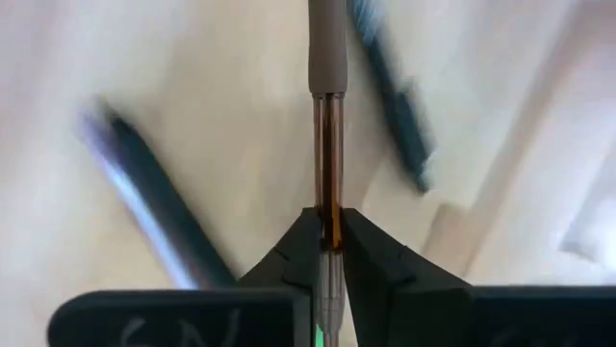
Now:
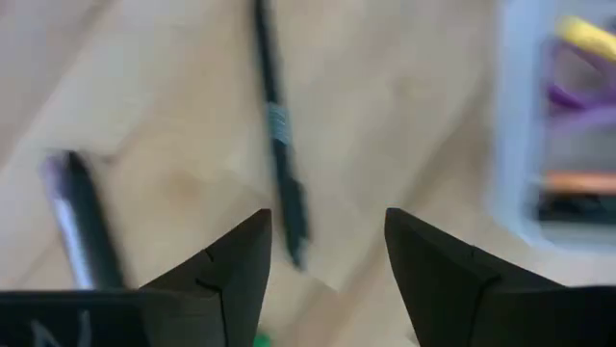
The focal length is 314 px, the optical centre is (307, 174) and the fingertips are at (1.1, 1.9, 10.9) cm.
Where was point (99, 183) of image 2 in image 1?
[150, 134]
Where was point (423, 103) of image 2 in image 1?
out of view
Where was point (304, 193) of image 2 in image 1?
[414, 98]
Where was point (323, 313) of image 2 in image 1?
[457, 238]
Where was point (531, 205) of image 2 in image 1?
out of view
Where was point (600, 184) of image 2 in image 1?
out of view
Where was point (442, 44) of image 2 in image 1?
out of view
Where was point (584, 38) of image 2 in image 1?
out of view
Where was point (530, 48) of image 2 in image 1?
out of view
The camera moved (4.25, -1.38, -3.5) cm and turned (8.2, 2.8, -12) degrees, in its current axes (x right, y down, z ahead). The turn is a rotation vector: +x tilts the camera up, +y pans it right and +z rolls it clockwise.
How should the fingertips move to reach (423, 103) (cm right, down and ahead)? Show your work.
Match in image 1: out of view, so can't triangulate
Depth by eye ≈ 16.9 cm
Right of the camera = (x − centre x) × depth ÷ focal length = (423 − 307) × 16.9 ÷ 314 = 6.2 cm
Down from the camera = (y − centre y) × depth ÷ focal length = (103 − 174) × 16.9 ÷ 314 = -3.8 cm
From the fingertips = (right, down, depth) − fingertips = (6.2, -3.8, 16.9) − (1.1, 1.9, 10.9) = (5.1, -5.7, 6.0) cm
Would the fingertips close on that exact spot? no
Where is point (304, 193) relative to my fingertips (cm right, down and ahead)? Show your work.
Match in image 1: (414, 98)
Lens distortion: small
With the camera's turn undone = (414, 98) rotated by (-8.2, -2.8, 12) degrees = (404, 166)
Disparity in x = 404 − 304 = 100 px
Pixels from centre = 404 − 307 = 97 px
Depth = (focal length × move right − pixels from centre × move ahead) ÷ disparity = (314 × 4.25 − 97 × (-3.5)) ÷ 100 = (1334.5 − (-339.5)) ÷ 100 = 1674 ÷ 100 = 16.7 cm
Right of the camera = (x − centre x) × depth ÷ focal length = (304 − 307) × 16.7 ÷ 314 = -0.2 cm
Down from the camera = (y − centre y) × depth ÷ focal length = (193 − 174) × 16.7 ÷ 314 = 1.0 cm
From the fingertips = (right, down, depth) − fingertips = (-0.2, 1.0, 16.7) − (1.1, 1.9, 10.9) = (-1.3, -0.9, 5.8) cm
Would the fingertips close on that exact spot? no
